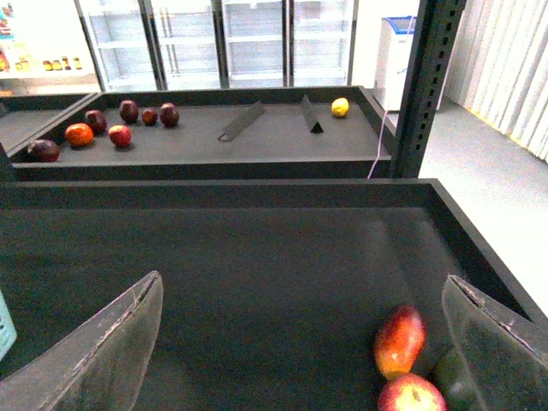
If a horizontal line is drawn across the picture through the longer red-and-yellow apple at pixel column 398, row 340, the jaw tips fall above it.
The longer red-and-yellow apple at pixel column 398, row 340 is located 0.438 meters from the end effector's fingertips.
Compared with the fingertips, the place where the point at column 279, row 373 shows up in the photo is lower.
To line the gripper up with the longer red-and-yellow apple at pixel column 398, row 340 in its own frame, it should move 0.165 meters right and 0.325 meters down.
